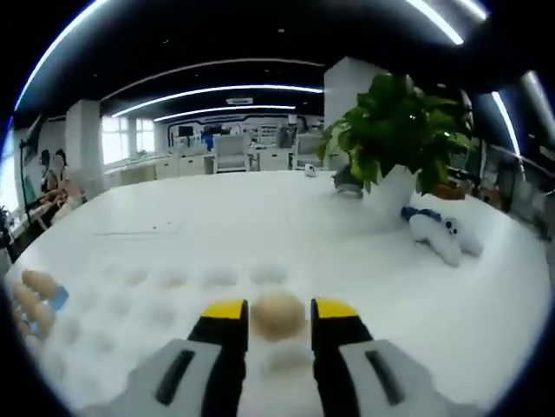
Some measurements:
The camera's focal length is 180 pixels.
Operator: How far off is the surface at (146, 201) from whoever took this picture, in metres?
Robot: Around 0.492 metres
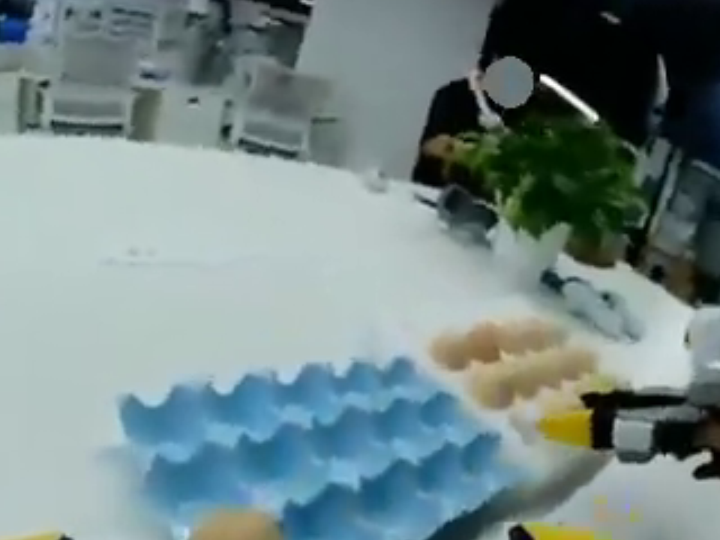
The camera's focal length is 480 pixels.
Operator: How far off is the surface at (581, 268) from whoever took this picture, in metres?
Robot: Around 1.233 metres
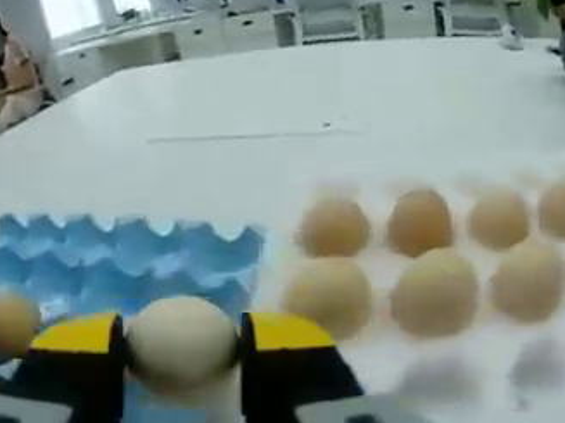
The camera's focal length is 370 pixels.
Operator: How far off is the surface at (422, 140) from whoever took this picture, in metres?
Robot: Around 0.367 metres
